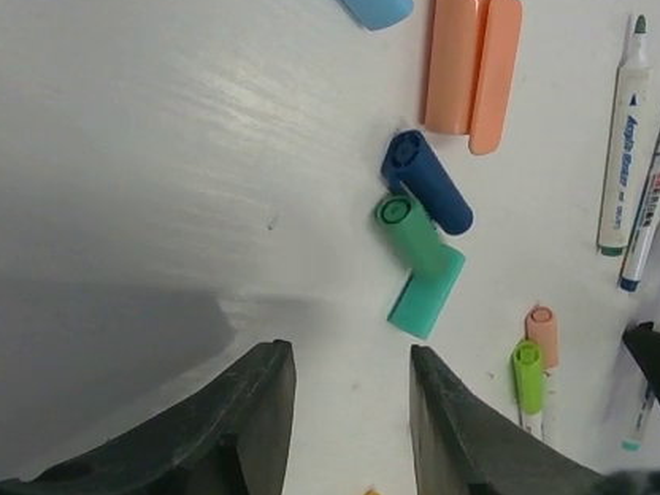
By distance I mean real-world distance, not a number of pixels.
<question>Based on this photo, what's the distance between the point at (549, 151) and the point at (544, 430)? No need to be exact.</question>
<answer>148 millimeters</answer>
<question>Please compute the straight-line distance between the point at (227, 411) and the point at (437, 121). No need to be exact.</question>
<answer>105 millimeters</answer>
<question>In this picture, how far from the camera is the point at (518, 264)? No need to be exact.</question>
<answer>245 millimeters</answer>
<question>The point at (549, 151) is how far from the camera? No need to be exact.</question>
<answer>235 millimeters</answer>
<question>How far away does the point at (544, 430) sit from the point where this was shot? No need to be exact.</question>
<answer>303 millimeters</answer>
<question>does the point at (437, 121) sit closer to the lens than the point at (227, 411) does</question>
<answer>no</answer>
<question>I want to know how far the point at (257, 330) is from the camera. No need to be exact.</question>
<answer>157 millimeters</answer>
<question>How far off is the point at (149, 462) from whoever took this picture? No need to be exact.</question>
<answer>77 millimeters</answer>
